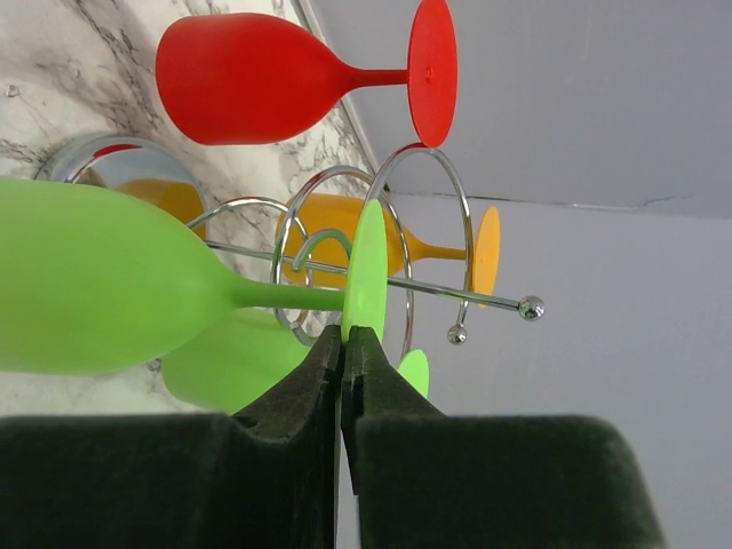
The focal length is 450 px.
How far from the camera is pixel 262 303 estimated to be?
0.17 metres

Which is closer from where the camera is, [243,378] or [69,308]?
[69,308]

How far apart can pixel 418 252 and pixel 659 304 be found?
40.9cm

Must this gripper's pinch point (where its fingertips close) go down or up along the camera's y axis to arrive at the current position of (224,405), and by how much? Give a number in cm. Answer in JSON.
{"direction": "down", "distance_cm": 6.7}

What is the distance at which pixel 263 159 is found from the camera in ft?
1.59

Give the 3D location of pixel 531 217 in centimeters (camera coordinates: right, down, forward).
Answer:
(25.3, -9.1, 69.8)

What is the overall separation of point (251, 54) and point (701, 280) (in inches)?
23.74

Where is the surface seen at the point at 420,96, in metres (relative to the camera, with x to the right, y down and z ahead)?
(0.026, -0.091, 0.226)

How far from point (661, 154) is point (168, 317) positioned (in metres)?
0.60

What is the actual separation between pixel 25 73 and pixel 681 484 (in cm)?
68.5

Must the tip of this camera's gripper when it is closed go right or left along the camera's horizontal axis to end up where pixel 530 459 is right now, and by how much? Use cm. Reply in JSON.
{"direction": "right", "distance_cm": 1.9}

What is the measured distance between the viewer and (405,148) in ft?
0.76

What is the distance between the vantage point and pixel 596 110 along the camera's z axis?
0.52 metres

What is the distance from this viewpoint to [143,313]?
15.9cm

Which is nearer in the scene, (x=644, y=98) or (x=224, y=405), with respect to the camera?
(x=224, y=405)

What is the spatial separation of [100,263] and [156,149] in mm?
227

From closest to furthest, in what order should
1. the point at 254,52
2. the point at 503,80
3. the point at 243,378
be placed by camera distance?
the point at 254,52 → the point at 243,378 → the point at 503,80

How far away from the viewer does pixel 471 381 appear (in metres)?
0.61

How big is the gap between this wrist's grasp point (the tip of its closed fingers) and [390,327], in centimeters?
53.7

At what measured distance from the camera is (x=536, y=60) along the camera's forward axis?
1.622ft

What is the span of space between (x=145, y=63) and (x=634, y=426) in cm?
61.7

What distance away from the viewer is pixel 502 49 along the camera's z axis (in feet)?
1.63

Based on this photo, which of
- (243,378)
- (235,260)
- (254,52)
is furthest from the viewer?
(235,260)

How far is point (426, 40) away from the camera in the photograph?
0.723 feet

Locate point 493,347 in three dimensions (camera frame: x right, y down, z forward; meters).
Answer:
(0.172, 0.097, 0.619)

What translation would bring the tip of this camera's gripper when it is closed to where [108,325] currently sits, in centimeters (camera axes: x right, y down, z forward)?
(-8.4, -0.1, 0.6)
